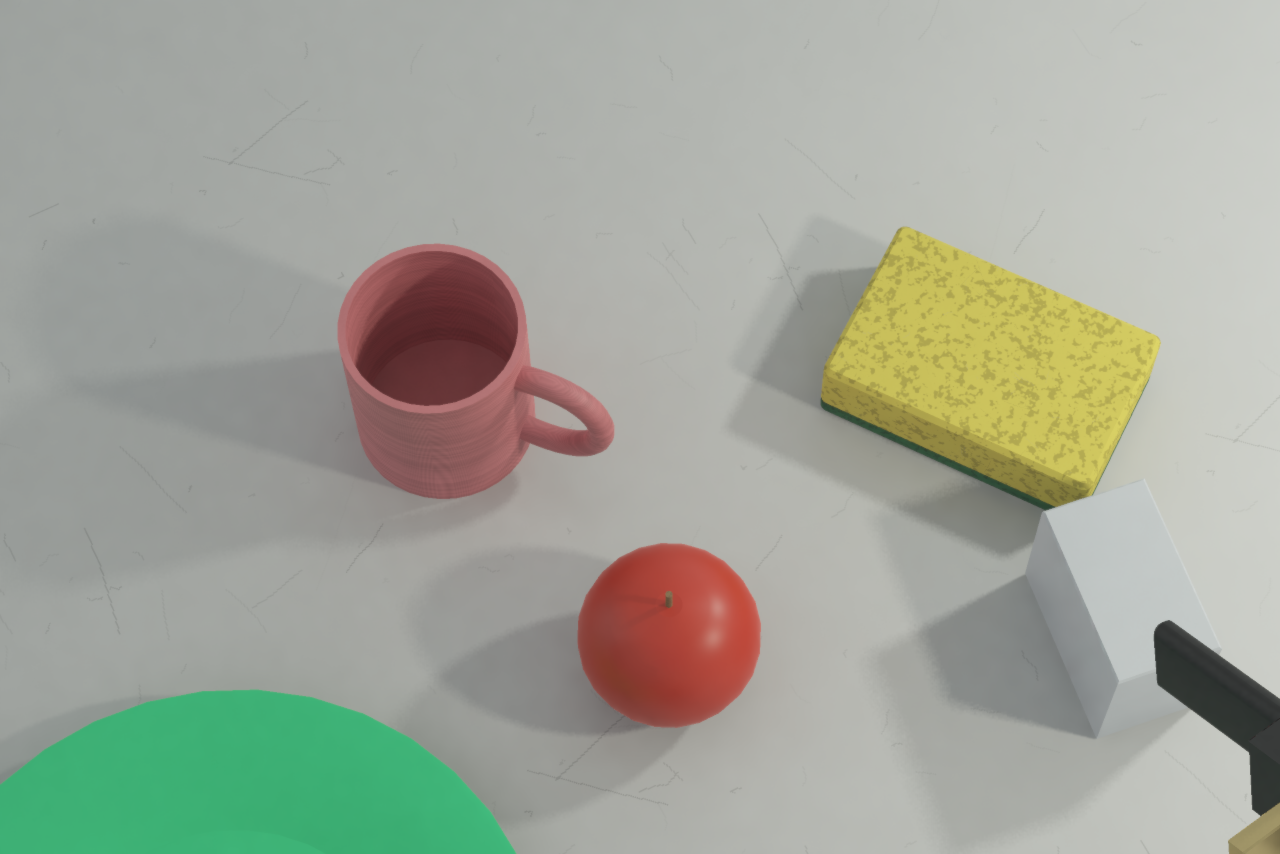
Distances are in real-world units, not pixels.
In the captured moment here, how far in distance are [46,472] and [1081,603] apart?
1.306ft

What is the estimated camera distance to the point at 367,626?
1.150 metres

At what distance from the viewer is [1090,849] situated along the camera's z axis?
1.111 metres

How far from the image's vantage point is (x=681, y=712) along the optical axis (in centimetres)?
109.4

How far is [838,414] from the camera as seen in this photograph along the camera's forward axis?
1181 mm

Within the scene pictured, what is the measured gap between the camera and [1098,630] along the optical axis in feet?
3.546

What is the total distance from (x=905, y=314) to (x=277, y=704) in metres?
0.278

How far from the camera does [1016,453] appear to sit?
3.737ft

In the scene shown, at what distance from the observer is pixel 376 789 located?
3.641ft

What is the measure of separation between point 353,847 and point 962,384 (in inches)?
11.19

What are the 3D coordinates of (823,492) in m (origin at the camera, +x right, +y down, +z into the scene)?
(0.070, 0.025, 1.170)

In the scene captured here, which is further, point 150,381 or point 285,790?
point 150,381

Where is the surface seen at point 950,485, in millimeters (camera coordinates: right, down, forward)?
(119, 22, 1171)

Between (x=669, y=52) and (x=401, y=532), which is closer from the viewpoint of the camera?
(x=401, y=532)

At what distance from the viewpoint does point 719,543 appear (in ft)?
3.812

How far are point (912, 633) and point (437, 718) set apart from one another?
0.591ft

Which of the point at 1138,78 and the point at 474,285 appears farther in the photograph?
the point at 1138,78
